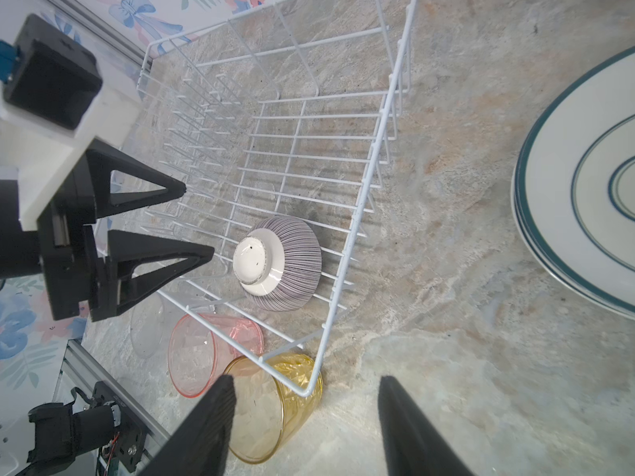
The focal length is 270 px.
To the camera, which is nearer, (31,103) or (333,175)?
(31,103)

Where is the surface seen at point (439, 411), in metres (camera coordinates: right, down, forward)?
(0.110, 0.147, 0.247)

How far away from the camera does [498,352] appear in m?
0.234

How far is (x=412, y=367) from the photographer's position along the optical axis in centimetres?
26.3

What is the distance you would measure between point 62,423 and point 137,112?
53.3cm

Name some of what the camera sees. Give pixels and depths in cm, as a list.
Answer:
- yellow tumbler (270,412): 22.9 cm

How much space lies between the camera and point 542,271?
0.752 ft

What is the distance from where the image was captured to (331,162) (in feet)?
1.153

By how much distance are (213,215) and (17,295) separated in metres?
0.536

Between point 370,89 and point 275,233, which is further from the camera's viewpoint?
point 370,89

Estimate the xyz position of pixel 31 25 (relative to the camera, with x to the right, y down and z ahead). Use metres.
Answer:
(-0.123, -0.086, 0.108)

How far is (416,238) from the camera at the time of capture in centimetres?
28.2

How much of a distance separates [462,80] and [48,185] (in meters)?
0.354

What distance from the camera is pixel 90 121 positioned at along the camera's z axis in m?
0.128

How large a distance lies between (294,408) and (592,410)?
0.736ft

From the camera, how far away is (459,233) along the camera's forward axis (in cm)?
26.4

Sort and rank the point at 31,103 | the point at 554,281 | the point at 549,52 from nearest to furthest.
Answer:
the point at 31,103 < the point at 554,281 < the point at 549,52

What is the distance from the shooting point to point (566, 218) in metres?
0.202
